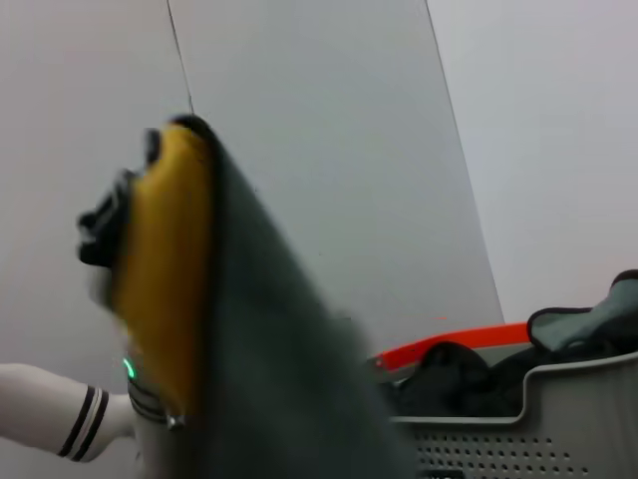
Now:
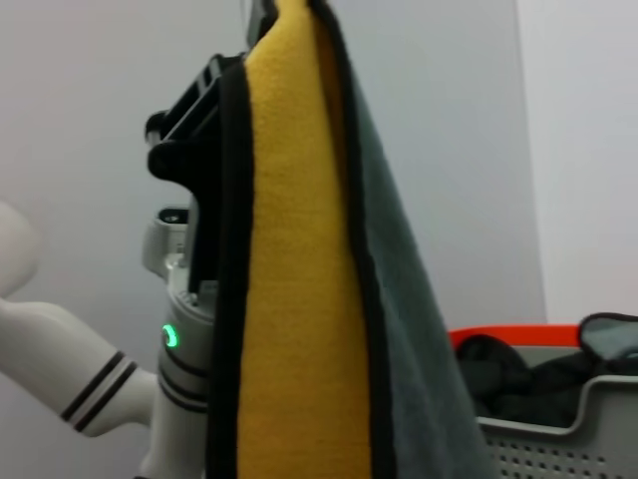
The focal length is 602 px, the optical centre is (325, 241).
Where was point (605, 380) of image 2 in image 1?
[541, 370]
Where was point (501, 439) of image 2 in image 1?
[464, 434]
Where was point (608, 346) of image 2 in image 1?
[553, 338]
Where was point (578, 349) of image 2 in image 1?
[531, 344]
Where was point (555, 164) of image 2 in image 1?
[493, 175]
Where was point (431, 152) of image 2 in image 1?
[378, 177]
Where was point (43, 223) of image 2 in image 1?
[18, 287]
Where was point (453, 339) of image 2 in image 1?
[418, 350]
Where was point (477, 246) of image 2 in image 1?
[431, 259]
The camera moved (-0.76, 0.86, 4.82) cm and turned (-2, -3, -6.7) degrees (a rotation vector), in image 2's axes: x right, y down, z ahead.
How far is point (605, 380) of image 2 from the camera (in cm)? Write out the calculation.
In image 1: (541, 370)
Lens distortion: small
Corrected for the turn = (541, 370) rotated by (2, 3, 6.7) degrees = (560, 377)
Disparity in x = 560 - 605 = -45 px
Pixels from centre = 560 - 325 = 235 px
Depth = (focal length · move right - pixels from centre · move ahead) / disparity = (602 · (-0.76) - 235 · 4.82) / (-45) = (-457.52 - 1132.7) / (-45) = -1590.22 / (-45) = 35.3 cm
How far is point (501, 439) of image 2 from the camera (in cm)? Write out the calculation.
In image 1: (464, 434)
Lens distortion: small
Corrected for the turn = (464, 434) rotated by (2, 3, 6.7) degrees = (473, 430)
Disparity in x = 473 - 501 = -28 px
Pixels from centre = 473 - 325 = 148 px
Depth = (focal length · move right - pixels from centre · move ahead) / disparity = (602 · (-0.76) - 148 · 4.82) / (-28) = (-457.52 - 713.36) / (-28) = -1170.88 / (-28) = 41.8 cm
